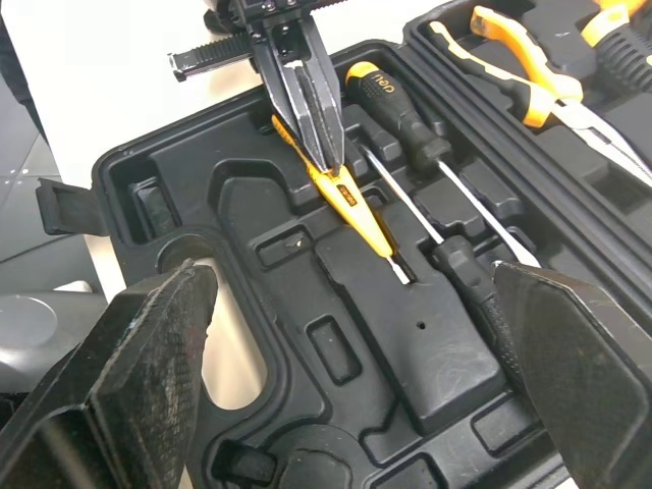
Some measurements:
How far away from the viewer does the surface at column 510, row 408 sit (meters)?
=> Somewhere near 0.154 m.
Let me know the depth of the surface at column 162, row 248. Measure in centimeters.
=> About 18.4 cm.
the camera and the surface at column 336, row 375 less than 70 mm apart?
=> no
